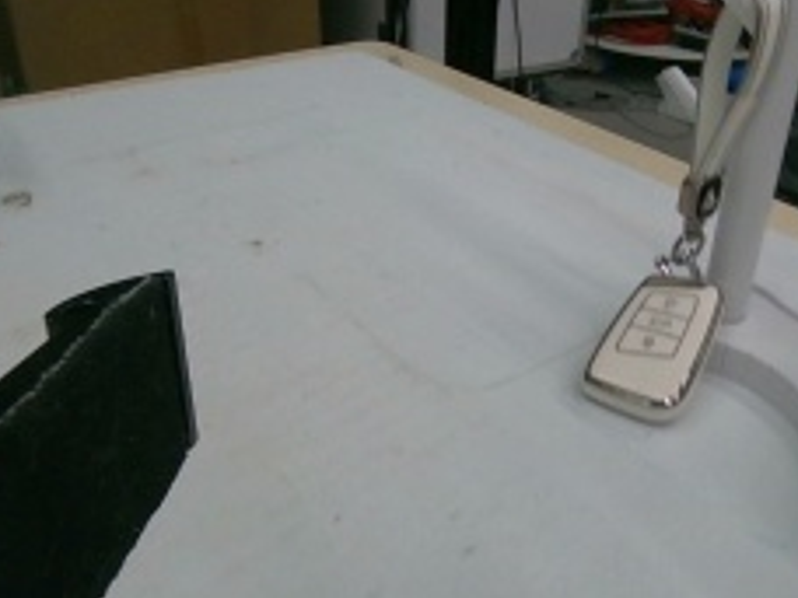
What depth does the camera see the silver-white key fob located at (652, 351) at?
Around 30.2 centimeters.

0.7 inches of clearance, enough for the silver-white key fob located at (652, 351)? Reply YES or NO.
NO.

